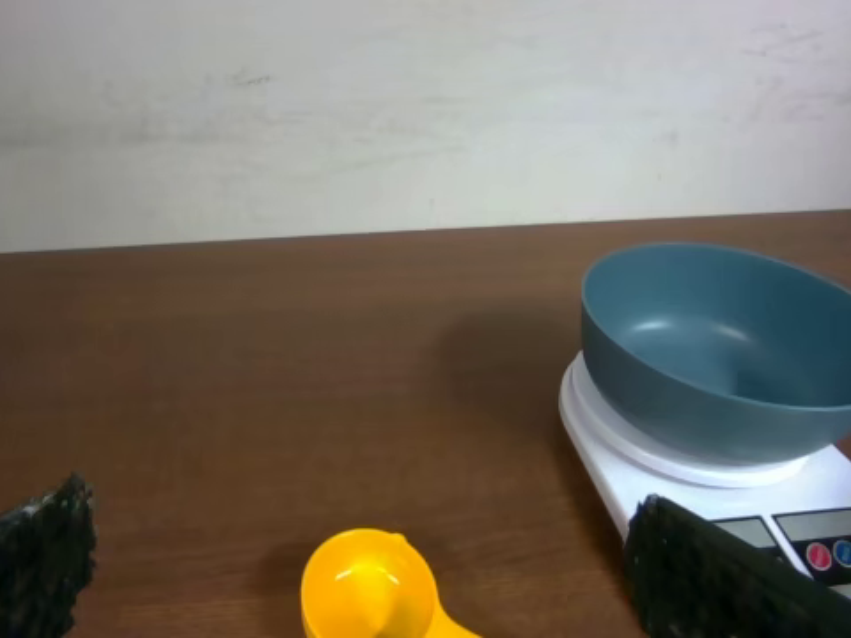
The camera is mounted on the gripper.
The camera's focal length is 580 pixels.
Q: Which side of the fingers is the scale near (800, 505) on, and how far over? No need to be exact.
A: Roughly 240 mm right.
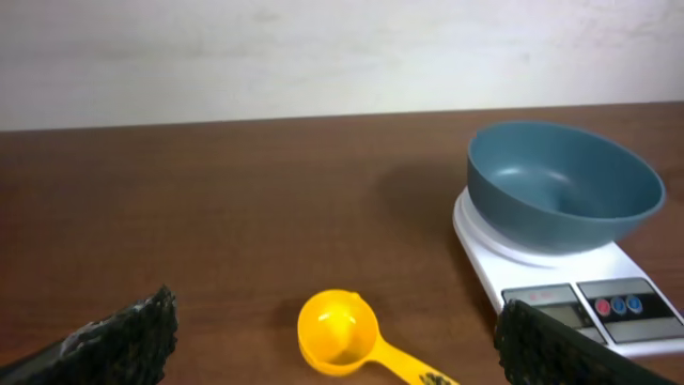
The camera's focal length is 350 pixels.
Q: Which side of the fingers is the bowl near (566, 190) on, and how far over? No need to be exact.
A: Roughly 255 mm right.
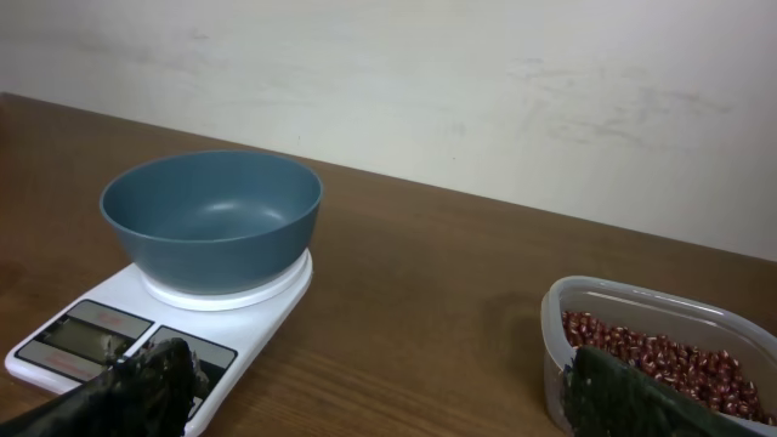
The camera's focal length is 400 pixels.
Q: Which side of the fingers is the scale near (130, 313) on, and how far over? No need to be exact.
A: Roughly 198 mm left.
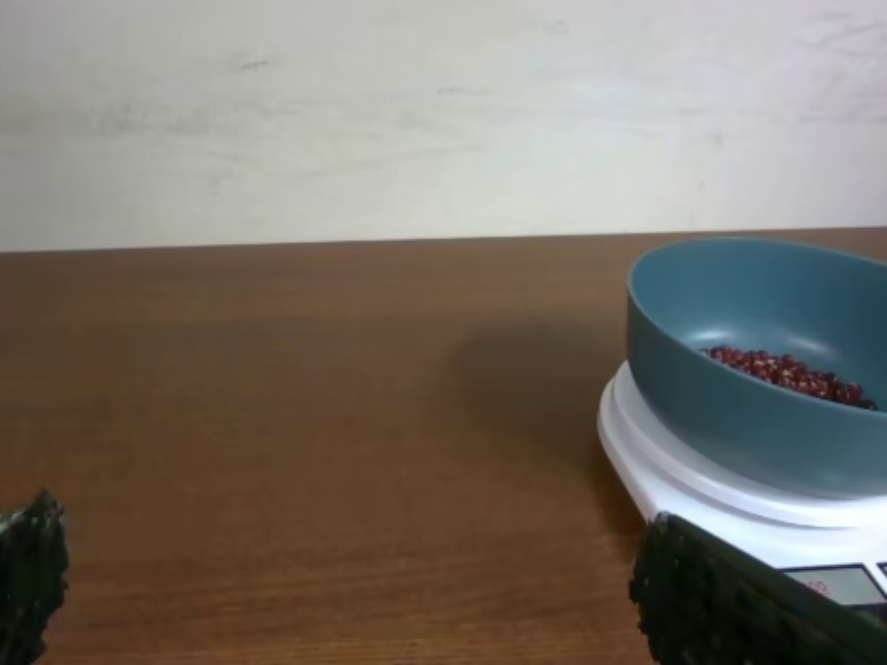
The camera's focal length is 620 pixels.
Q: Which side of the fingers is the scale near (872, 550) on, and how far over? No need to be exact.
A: Roughly 226 mm right.
